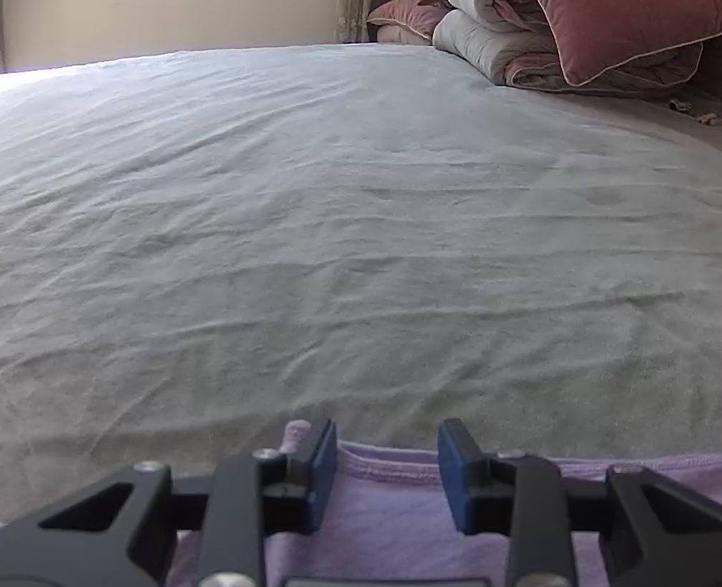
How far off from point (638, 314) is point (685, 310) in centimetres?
3.8

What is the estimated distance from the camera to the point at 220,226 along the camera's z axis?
0.35 m

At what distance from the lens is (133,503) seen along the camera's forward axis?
0.08m

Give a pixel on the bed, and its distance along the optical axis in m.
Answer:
[319, 228], 0.353 m

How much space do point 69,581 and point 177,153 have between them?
19.49 inches

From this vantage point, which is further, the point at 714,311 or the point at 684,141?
the point at 684,141

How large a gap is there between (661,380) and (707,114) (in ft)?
3.01

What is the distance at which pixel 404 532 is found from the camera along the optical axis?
15.6 cm

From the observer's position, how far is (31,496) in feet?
0.52

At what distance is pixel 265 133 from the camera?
55.8 centimetres

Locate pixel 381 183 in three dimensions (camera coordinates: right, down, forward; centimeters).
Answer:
(1.6, -9.0, 43.7)

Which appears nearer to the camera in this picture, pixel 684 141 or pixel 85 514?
pixel 85 514

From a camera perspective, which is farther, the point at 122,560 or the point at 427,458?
the point at 427,458

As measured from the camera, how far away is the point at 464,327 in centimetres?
26.3

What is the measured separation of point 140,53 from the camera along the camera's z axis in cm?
215.4

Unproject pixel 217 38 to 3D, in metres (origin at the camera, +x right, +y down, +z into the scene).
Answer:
(-0.665, -1.162, 2.216)

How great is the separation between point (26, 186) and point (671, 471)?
0.52m

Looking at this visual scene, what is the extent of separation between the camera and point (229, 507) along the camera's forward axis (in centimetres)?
8.3
